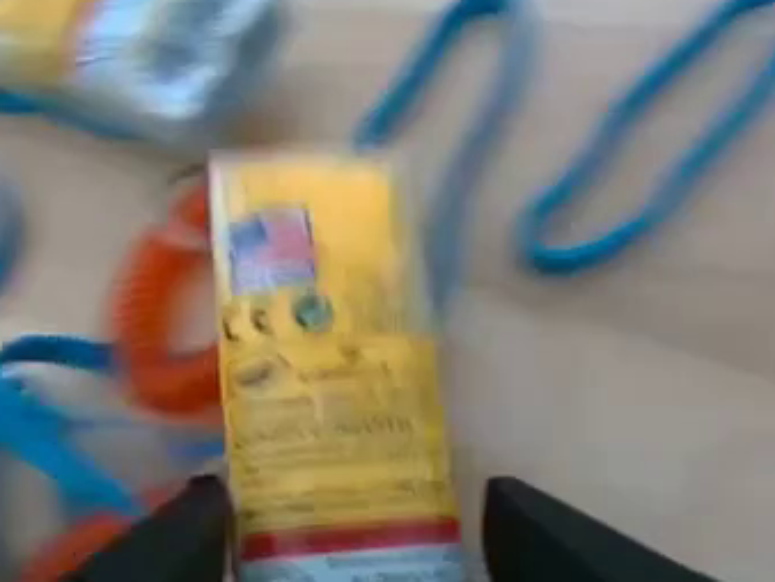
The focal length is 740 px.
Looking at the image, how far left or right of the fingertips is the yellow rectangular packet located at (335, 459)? left by 3 millimetres
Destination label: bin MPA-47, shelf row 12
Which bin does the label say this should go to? MPA-47
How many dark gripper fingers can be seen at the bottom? Two
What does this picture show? A blurry close-up of a yellow packet with a small flag on it, lying among blue cords and orange coiled rings on a pale surface.
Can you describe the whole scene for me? A yellow packet with printed text, a flag and a red stripe lies in the middle of a pale, wood-like surface. Blue cords loop around it, with orange coiled items on the left and part of another yellow and silvery packet at the top left. Two dark gripper fingers reach in from the bottom, and the view is blurred.
